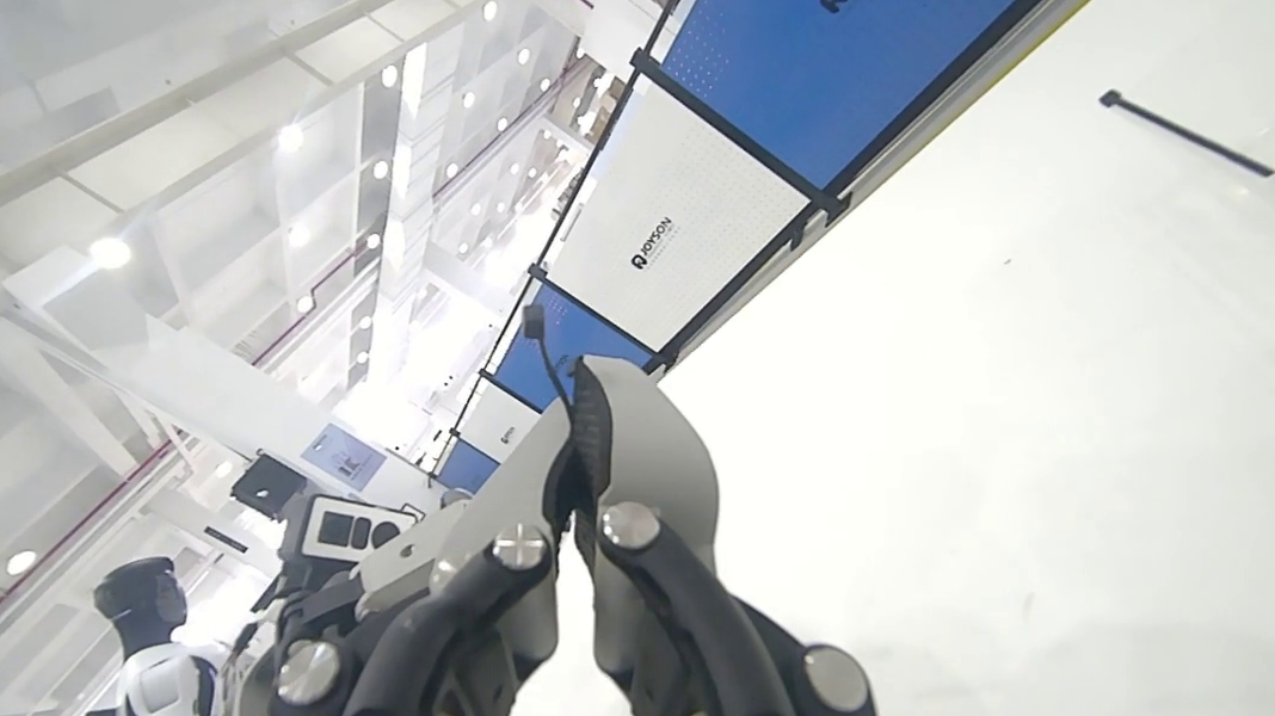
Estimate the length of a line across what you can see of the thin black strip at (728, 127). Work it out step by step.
Physical size: about 104.0 cm
Opposite edges: (634, 57), (831, 205)
Apparent size = sqrt((831 - 634)^2 + (205 - 57)^2) = 246 px
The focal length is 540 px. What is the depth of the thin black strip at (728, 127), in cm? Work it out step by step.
Distance from the camera = focal length * physical size / apparent size = 540 * 104.0 / 246 = 228.3 cm
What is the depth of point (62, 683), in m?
7.393
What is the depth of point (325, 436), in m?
5.349
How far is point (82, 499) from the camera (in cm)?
734.6
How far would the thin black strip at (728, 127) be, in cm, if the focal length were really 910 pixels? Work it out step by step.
Distance from the camera = focal length * physical size / apparent size = 910 * 104.0 / 246 = 384.7 cm
